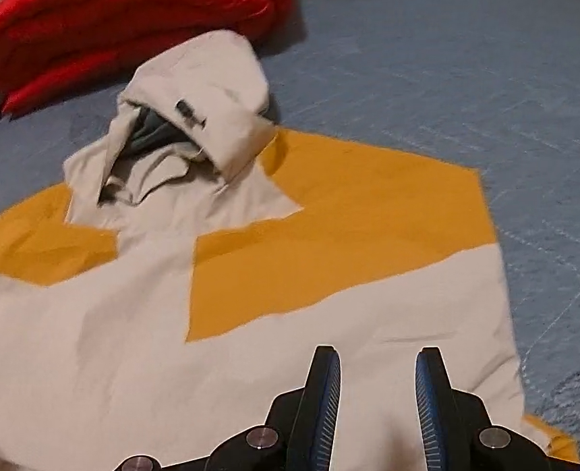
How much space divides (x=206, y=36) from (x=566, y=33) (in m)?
0.624

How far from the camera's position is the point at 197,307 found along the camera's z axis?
1.023 ft

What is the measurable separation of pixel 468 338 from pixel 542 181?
21.3 centimetres

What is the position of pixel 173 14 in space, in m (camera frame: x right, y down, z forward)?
(-0.184, -0.319, 0.538)

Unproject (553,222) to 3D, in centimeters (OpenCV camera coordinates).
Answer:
(24.0, -1.4, 33.0)

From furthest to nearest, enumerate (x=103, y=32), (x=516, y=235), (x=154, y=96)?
1. (x=103, y=32)
2. (x=154, y=96)
3. (x=516, y=235)

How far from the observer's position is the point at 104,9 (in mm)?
515

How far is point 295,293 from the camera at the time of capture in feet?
0.997

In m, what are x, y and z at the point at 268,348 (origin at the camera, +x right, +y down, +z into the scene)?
(-0.016, 0.077, 0.283)

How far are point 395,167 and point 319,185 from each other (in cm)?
7.4

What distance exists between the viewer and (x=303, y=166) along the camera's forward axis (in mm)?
394

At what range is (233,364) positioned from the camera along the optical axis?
27.8 centimetres

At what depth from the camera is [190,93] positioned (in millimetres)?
418

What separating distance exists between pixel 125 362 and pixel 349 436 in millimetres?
172

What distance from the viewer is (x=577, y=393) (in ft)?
0.756

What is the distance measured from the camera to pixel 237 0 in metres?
0.522

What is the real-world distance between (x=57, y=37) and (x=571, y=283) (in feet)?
2.498

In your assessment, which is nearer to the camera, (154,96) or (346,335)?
(346,335)

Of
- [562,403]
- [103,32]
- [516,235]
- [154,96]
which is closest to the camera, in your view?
[562,403]

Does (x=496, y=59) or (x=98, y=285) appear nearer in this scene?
(x=98, y=285)

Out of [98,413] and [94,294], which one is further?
[94,294]

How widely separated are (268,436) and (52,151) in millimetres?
612

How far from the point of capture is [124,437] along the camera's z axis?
0.251 meters
